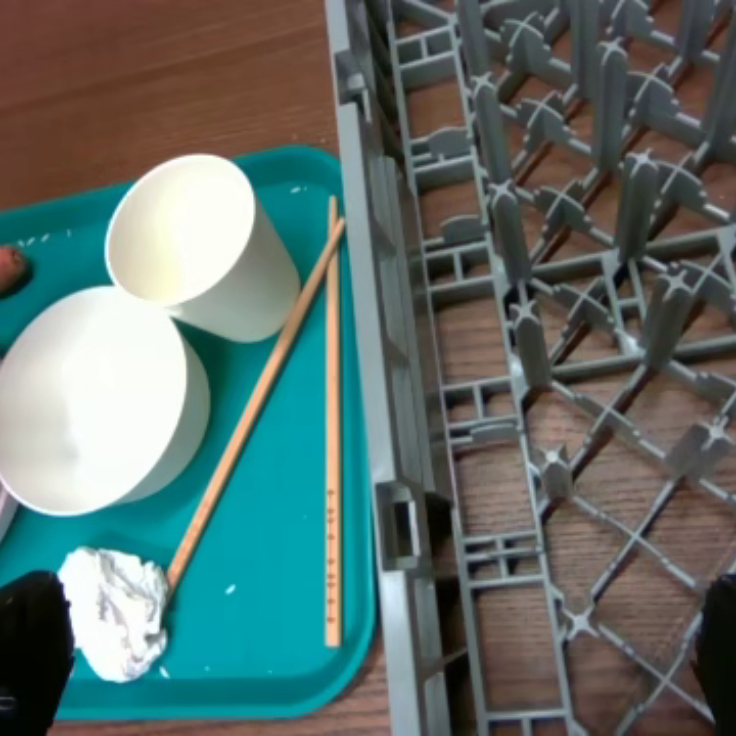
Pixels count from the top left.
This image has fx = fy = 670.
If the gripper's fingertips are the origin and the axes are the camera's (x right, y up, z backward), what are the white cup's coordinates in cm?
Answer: -9.5, 9.0, -25.1
